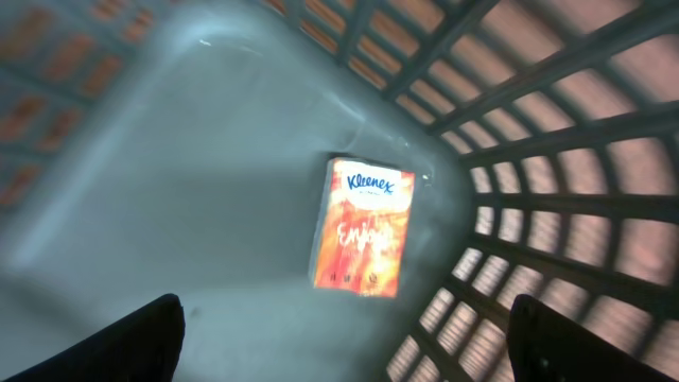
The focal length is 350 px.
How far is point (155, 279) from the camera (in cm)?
21.3
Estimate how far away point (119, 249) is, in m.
0.210
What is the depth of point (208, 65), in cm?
21.2
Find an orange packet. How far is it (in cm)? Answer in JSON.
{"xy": [362, 229], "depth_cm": 19.9}
